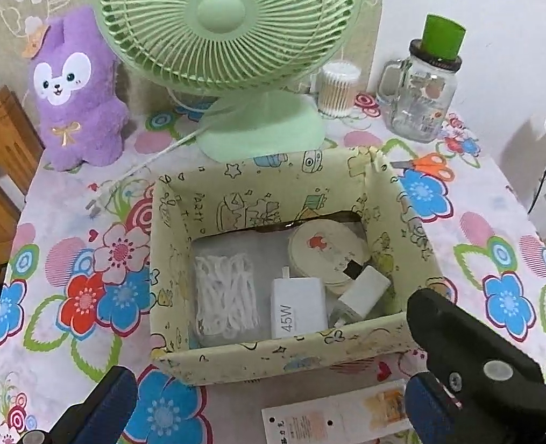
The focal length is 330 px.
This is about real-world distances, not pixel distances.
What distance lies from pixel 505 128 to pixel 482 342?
2.670 ft

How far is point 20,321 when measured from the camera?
10.94 inches

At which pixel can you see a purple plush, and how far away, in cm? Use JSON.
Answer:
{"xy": [73, 94], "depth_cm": 33.7}

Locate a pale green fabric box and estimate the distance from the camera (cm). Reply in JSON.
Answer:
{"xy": [205, 217], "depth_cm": 29.9}

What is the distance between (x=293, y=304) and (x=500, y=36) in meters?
0.623

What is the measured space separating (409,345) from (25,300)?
402 mm

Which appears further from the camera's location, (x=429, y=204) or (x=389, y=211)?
(x=429, y=204)

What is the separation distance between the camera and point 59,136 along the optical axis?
1.191 feet

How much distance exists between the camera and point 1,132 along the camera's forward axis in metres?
0.366

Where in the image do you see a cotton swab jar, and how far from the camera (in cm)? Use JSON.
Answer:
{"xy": [337, 89], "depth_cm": 43.7}

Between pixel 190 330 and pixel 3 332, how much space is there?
24.8 centimetres

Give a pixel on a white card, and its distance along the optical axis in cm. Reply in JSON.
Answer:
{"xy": [335, 420], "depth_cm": 21.6}

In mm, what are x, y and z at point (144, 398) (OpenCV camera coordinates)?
(-112, 149, 240)

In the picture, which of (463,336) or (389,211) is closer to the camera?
(463,336)

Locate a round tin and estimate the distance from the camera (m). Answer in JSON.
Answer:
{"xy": [326, 247], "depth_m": 0.312}

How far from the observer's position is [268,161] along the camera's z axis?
269mm

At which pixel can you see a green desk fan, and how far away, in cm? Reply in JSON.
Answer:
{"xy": [233, 9], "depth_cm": 20.5}

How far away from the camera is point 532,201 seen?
0.606 metres

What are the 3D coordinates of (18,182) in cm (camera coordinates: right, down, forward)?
(-44.2, -9.0, 45.2)

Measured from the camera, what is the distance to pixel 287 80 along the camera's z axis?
0.992ft

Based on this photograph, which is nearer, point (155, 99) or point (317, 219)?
point (317, 219)

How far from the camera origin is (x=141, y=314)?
288 millimetres

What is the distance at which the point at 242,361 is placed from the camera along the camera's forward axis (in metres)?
0.188
